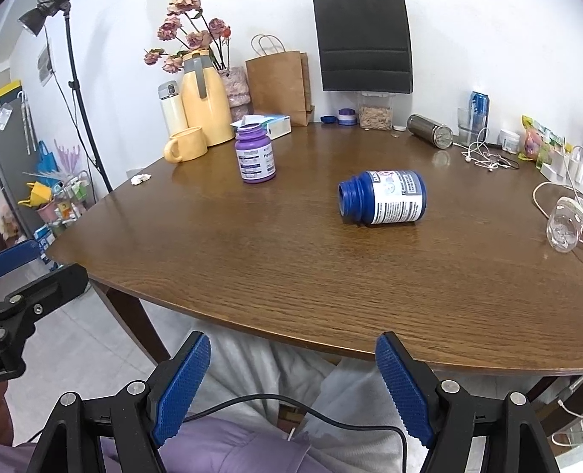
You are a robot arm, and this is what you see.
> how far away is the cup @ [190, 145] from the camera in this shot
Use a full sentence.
Judging by eye, the cup @ [190, 145] is 626 mm from the camera.
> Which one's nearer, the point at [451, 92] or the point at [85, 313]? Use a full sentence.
Out of the point at [451, 92] and the point at [85, 313], closest to the camera is the point at [451, 92].
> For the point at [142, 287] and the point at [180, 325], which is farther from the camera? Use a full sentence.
Of the point at [142, 287] and the point at [180, 325], the one sitting further away is the point at [180, 325].
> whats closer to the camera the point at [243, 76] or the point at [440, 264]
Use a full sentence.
The point at [243, 76] and the point at [440, 264] differ in depth, and the closer of them is the point at [440, 264].
